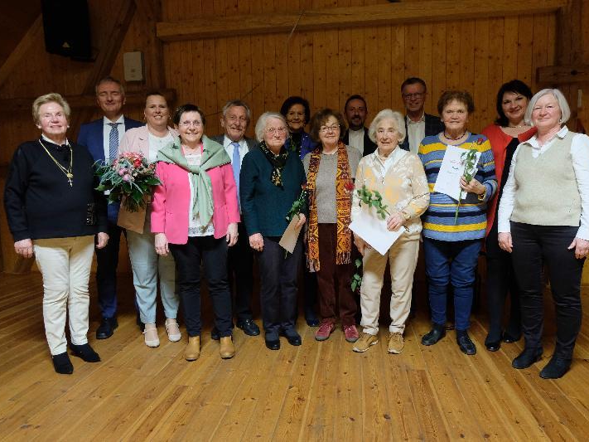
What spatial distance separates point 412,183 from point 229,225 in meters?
1.12

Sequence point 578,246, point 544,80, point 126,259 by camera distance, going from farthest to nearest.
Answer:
point 126,259
point 544,80
point 578,246

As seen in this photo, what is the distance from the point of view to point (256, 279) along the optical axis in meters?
5.00

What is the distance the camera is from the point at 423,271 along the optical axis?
434cm

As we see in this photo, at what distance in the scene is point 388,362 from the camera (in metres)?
2.64

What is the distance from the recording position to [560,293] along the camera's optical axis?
235 cm

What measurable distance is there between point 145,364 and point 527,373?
2214mm

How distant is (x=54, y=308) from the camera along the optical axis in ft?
8.62

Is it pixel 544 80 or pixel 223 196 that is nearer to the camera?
pixel 223 196

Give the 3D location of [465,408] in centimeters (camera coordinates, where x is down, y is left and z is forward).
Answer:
(90, -82, 212)

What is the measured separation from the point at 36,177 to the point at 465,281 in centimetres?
254

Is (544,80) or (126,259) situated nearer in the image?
(544,80)

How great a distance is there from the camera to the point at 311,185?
2838 millimetres

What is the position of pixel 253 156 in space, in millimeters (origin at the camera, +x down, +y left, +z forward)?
(-394, 252, 2728)

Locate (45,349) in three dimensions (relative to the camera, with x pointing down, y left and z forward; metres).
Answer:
(0.85, 1.64, 3.00)

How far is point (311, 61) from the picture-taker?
183 inches

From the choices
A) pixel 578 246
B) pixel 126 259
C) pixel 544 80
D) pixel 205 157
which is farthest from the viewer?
pixel 126 259

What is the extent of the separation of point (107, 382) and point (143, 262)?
77 cm

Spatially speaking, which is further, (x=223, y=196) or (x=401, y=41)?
(x=401, y=41)

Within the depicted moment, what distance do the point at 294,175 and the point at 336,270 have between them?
0.69m

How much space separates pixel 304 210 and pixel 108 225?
1.25 metres

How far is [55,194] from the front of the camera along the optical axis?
250 centimetres

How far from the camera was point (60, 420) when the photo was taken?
6.98 feet
